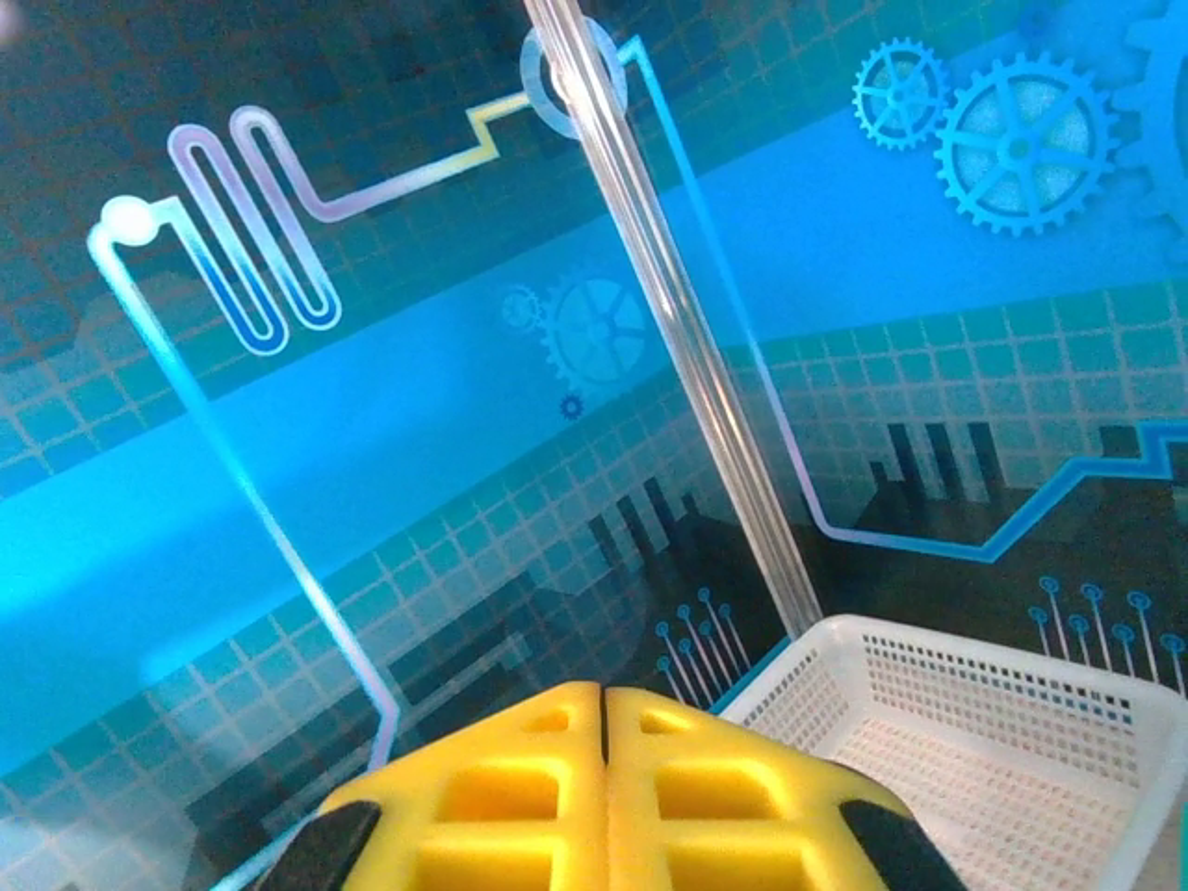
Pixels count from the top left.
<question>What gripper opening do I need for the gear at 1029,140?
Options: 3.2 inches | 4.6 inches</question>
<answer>4.6 inches</answer>
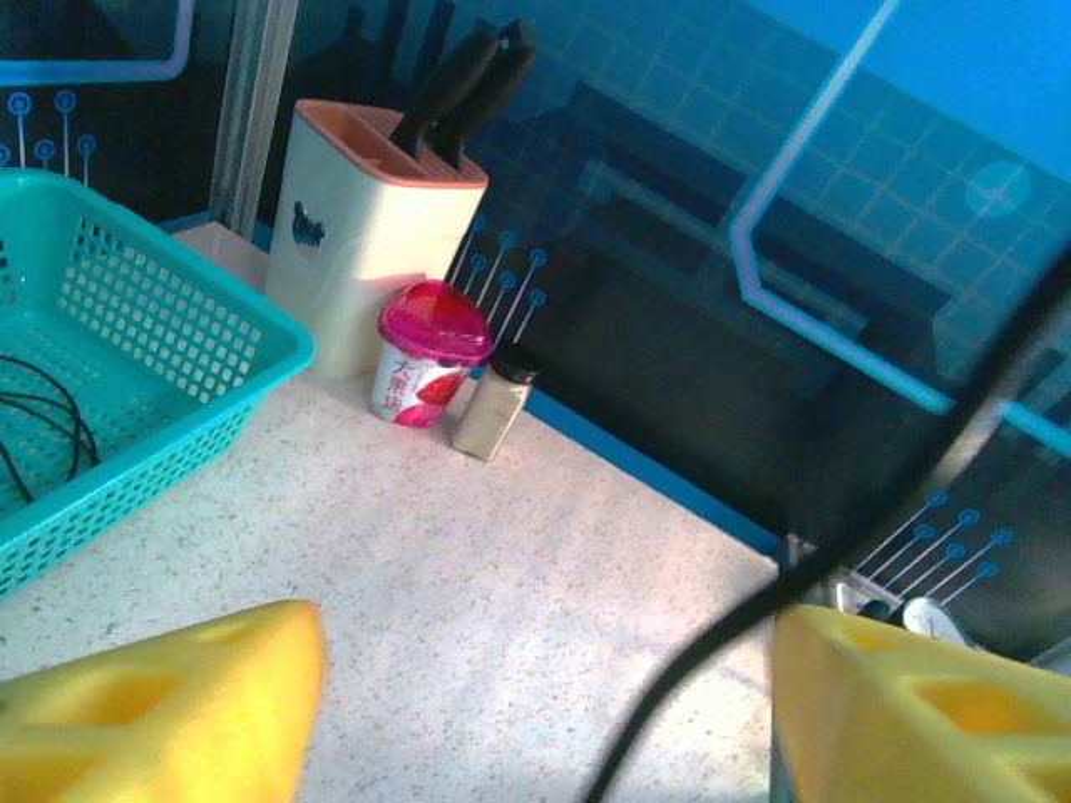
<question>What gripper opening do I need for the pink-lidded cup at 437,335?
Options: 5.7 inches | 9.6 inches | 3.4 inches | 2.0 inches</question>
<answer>3.4 inches</answer>
